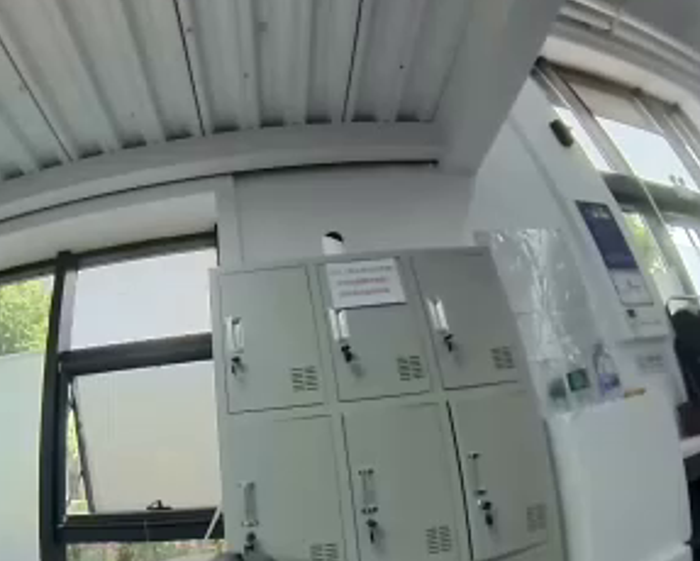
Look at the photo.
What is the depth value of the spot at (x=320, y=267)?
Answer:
112.0 cm.
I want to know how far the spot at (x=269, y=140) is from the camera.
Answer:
185.4 cm.
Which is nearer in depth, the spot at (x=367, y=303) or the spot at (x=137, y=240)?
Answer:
The spot at (x=367, y=303).
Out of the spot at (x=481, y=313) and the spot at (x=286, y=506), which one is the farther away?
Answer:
The spot at (x=481, y=313).
